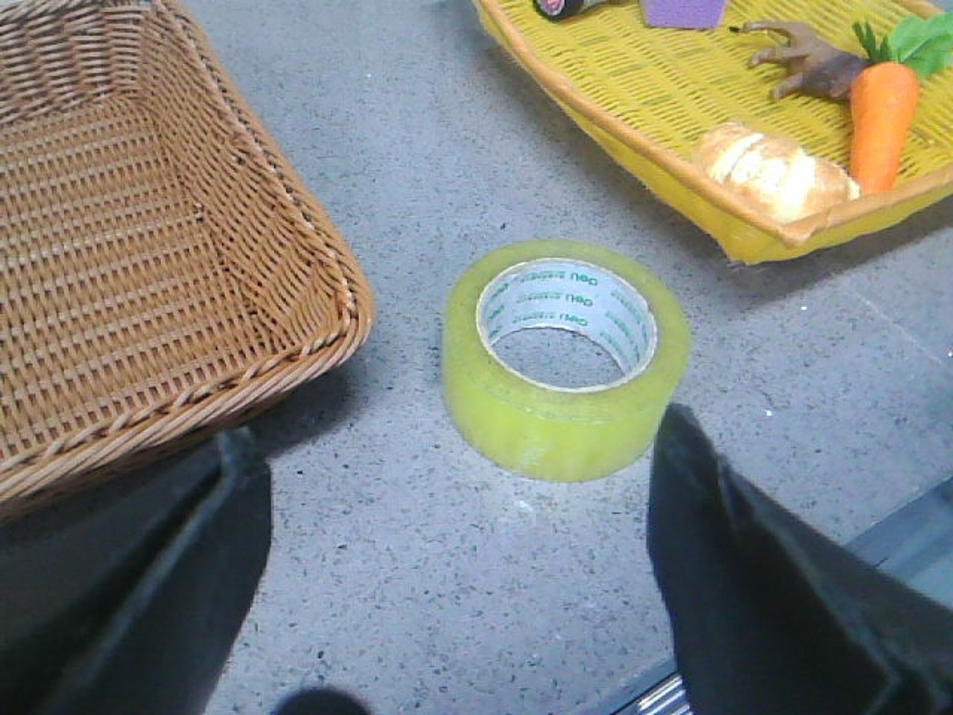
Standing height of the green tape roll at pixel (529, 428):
4.7 centimetres
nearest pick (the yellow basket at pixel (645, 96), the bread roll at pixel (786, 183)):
The bread roll
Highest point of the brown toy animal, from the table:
4.1 centimetres
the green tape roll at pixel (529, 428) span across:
10.1 centimetres
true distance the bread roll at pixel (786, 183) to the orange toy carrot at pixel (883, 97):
14.6 centimetres
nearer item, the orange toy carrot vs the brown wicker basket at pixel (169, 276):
The brown wicker basket
